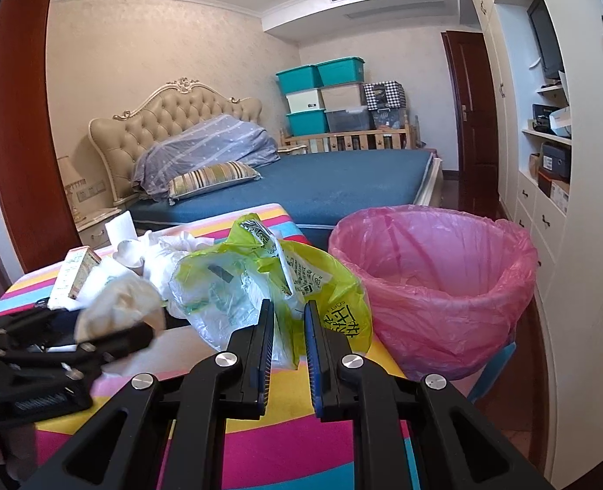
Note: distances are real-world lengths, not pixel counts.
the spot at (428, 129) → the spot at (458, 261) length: 12.5 ft
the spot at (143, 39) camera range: 5.4 ft
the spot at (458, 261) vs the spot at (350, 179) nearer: the spot at (458, 261)
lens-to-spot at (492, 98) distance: 8.0 ft
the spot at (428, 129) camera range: 11.0 ft
